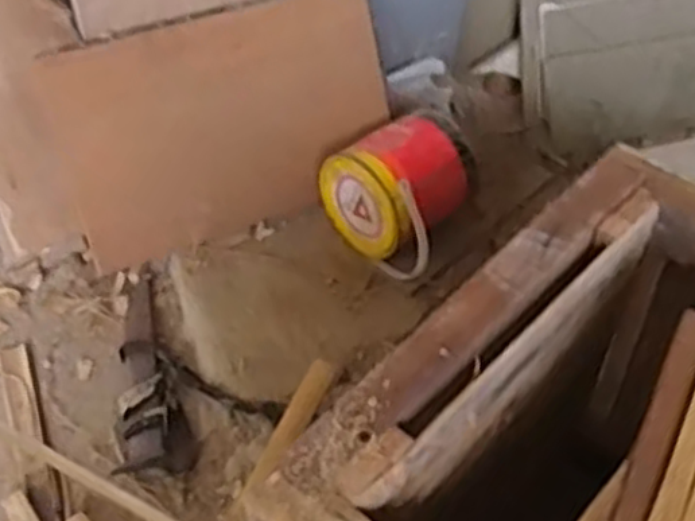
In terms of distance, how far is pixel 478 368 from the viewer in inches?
27.04

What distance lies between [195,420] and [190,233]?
13.79 inches

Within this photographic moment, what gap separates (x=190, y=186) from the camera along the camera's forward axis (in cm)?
135.7

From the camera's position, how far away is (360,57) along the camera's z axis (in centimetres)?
136.0

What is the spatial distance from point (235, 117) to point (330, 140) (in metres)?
0.149

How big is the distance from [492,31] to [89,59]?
62.8cm

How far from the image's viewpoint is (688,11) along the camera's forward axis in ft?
4.823

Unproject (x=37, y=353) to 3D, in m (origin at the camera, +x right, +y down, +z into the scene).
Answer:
(-0.406, 0.121, 1.193)

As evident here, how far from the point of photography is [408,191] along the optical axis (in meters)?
1.220

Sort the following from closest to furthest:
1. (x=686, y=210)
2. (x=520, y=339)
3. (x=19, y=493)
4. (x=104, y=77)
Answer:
(x=520, y=339) < (x=686, y=210) < (x=19, y=493) < (x=104, y=77)

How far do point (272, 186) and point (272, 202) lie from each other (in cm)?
2.5

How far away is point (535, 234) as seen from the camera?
0.764m

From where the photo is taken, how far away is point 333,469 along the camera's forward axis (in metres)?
0.614

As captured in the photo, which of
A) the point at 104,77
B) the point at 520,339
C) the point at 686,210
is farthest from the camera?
the point at 104,77

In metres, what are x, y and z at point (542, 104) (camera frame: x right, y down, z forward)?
(0.292, -0.234, 1.430)

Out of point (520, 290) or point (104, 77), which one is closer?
point (520, 290)

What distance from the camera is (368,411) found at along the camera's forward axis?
2.117 ft

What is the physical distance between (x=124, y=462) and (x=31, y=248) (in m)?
0.365

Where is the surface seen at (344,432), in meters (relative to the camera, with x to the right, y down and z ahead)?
(-0.003, 0.118, 0.632)

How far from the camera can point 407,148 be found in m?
1.269

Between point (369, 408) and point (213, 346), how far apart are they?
58.5 cm

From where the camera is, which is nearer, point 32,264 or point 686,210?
point 686,210
